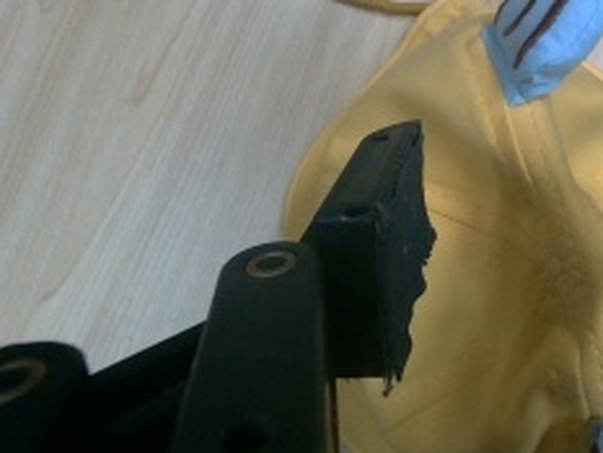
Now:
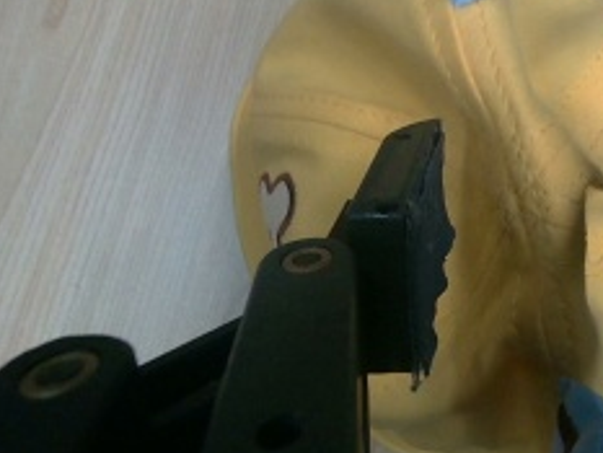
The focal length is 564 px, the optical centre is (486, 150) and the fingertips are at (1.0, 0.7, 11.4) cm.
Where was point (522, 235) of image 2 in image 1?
[563, 294]
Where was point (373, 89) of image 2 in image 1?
[431, 169]
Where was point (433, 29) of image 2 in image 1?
[492, 124]
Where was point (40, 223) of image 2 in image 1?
[105, 278]
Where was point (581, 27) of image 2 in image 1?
out of view
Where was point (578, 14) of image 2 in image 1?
out of view
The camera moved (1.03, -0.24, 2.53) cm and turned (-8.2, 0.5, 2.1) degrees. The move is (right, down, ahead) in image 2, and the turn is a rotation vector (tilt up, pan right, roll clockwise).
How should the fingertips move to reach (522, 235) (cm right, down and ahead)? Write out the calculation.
Match in image 1: (563, 294)
Lens distortion: small
Without the rotation = (563, 294) rotated by (8.2, -0.5, -2.1) degrees = (560, 208)
Disparity in x = 560 - 522 = 38 px
Pixels from centre = 560 - 486 = 74 px
Depth = (focal length · move right - pixels from centre · move ahead) / disparity = (564 · 1.03 - 74 · 2.53) / 38 = (580.92 - 187.22) / 38 = 393.7 / 38 = 10.4 cm
Right of the camera = (x - centre x) · depth / focal length = (522 - 486) · 10.4 / 564 = 0.7 cm
Down from the camera = (y - centre y) · depth / focal length = (235 - 150) · 10.4 / 564 = 1.6 cm
From the fingertips = (right, down, depth) - fingertips = (0.7, 1.6, 10.4) - (1.0, 0.7, 11.4) = (-0.3, 0.9, -1.0) cm
Between the fingers? yes
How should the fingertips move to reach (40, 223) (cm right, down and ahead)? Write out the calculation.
Match in image 1: (105, 278)
Lens distortion: small
Without the rotation = (105, 278) rotated by (8.2, -0.5, -2.1) degrees = (110, 209)
Disparity in x = 110 - 40 = 70 px
Pixels from centre = 110 - 486 = -376 px
Depth = (focal length · move right - pixels from centre · move ahead) / disparity = (564 · 1.03 - (-376) · 2.53) / 70 = (580.92 - (-951.28)) / 70 = 1532.2 / 70 = 21.9 cm
Right of the camera ≈ -17.6 cm
Down from the camera ≈ 2.9 cm
From the fingertips = (right, down, depth) - fingertips = (-17.6, 2.9, 21.9) - (1.0, 0.7, 11.4) = (-18.6, 2.2, 10.5) cm
Between the fingers? no
